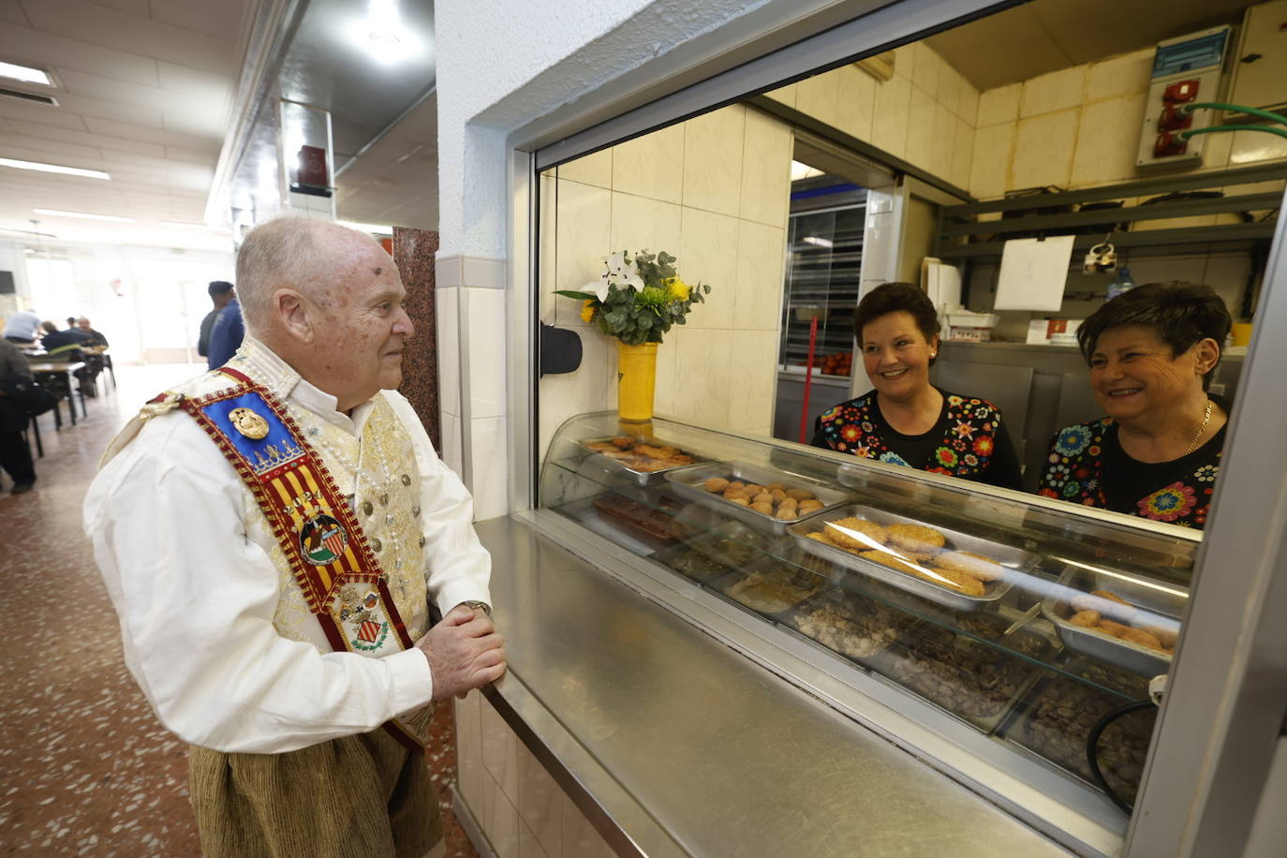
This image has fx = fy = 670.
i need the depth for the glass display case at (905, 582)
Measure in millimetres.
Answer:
I'd say 1138mm.
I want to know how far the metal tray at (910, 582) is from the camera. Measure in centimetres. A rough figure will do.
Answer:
Maybe 113cm.
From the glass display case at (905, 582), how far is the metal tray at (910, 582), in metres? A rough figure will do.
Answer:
~0.01m
